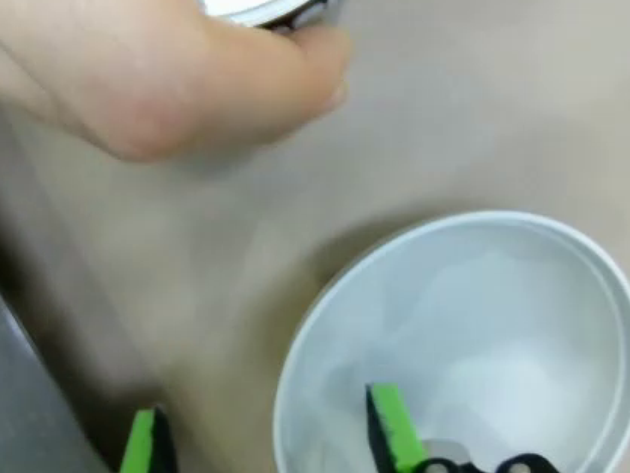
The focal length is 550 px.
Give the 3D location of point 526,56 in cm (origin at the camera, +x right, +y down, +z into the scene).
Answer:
(7.8, -6.3, 18.1)

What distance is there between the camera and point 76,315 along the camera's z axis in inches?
6.42

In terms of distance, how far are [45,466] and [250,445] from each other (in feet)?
0.239

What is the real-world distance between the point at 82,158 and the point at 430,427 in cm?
13.8

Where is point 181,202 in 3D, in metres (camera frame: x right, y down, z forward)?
(-0.041, -0.010, 0.165)

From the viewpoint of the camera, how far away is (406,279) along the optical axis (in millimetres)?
153

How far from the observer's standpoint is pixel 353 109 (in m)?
0.172

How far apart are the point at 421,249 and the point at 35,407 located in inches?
5.28

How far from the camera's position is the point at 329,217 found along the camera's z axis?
17.5 cm

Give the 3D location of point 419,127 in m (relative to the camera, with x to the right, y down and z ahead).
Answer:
(0.035, -0.036, 0.177)

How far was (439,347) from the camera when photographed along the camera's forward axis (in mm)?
161

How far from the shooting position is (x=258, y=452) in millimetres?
182

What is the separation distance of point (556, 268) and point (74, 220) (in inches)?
5.87

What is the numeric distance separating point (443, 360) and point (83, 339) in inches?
4.49

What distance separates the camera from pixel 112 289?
0.540ft

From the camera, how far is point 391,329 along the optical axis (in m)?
0.157

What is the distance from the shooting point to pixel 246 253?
0.563 feet

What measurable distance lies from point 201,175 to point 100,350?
6.6 centimetres
